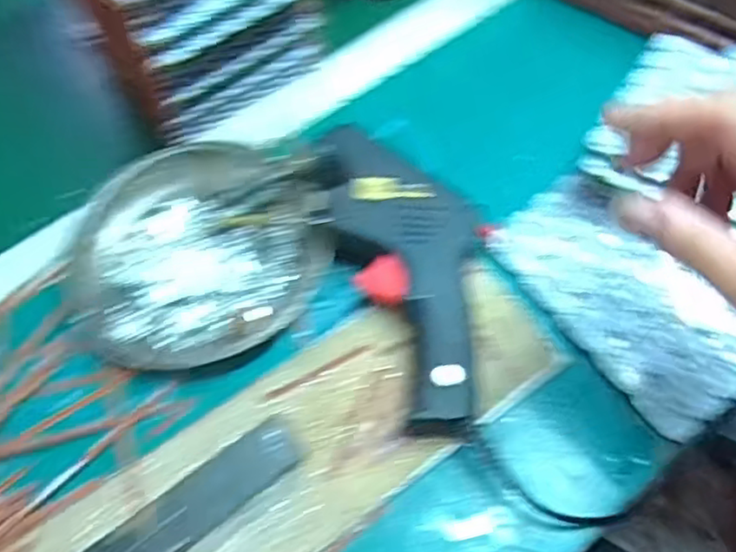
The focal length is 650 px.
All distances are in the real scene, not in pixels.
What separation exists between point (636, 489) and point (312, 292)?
0.650 ft

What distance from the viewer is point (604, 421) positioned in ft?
1.098

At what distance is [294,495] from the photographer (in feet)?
1.051

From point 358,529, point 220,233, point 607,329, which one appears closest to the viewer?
point 358,529

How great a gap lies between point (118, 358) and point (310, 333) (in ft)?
0.339

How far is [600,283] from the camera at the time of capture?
14.29 inches

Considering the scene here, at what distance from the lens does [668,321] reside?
0.347m

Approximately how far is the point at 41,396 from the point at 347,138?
22.2 centimetres

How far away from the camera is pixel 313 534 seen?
0.315m

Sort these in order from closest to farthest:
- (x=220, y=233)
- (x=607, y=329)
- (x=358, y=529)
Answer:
1. (x=358, y=529)
2. (x=607, y=329)
3. (x=220, y=233)

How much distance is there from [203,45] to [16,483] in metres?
0.255

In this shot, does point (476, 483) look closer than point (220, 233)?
Yes

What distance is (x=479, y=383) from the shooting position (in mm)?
333

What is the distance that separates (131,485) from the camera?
0.327m

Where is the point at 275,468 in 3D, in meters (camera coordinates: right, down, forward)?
(-0.043, 0.091, 0.311)

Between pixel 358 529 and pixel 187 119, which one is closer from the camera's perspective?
pixel 358 529

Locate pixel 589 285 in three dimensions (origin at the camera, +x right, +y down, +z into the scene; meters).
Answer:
(0.126, 0.005, 0.364)

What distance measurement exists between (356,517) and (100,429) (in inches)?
5.55

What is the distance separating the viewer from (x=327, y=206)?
1.211 ft

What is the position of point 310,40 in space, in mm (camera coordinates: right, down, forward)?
(-39, -159, 443)

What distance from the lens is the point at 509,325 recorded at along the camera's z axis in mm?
355

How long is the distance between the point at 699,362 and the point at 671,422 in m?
0.036
